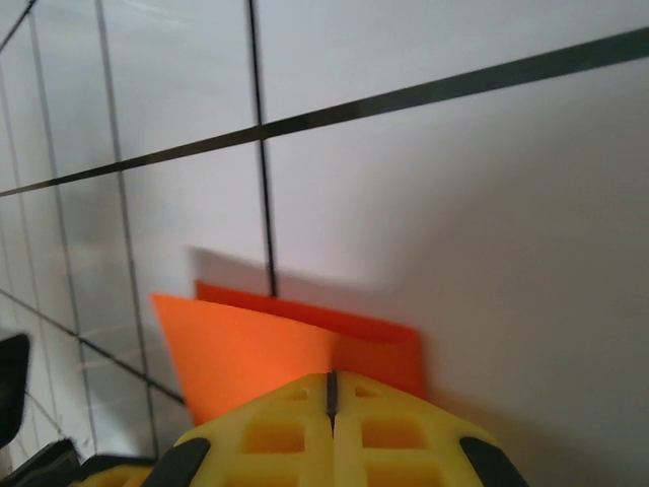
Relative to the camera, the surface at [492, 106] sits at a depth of 69 mm.
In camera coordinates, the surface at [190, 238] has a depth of 144 mm.
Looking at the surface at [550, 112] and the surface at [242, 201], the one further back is the surface at [242, 201].
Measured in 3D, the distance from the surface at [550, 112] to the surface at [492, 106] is 9 mm.
